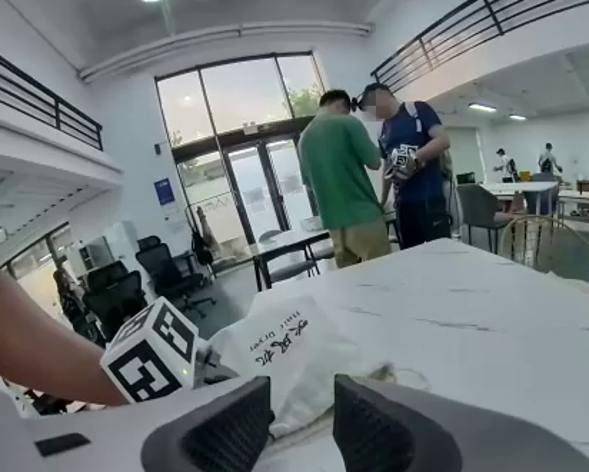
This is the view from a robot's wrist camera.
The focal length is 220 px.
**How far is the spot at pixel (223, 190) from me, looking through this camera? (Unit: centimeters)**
About 437.8 centimeters from the camera.

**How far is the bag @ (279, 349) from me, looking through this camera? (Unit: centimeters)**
About 31.2 centimeters from the camera.

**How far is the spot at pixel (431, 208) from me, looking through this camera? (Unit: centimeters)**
About 120.4 centimeters from the camera.

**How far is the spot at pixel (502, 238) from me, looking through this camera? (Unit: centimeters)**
About 166.9 centimeters from the camera.

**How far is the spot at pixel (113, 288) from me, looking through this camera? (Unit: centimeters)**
About 139.8 centimeters from the camera.

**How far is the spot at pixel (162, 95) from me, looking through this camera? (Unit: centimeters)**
About 389.4 centimeters from the camera.

